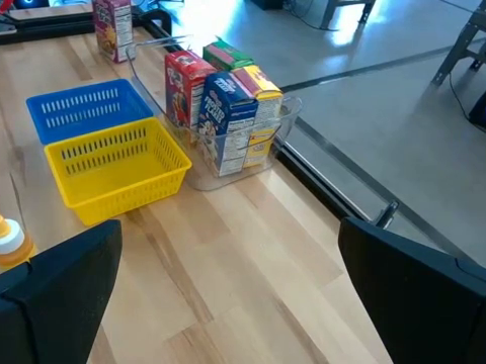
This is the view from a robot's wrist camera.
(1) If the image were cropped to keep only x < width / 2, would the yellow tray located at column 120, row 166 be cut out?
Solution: no
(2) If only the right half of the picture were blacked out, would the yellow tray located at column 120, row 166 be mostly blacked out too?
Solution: no
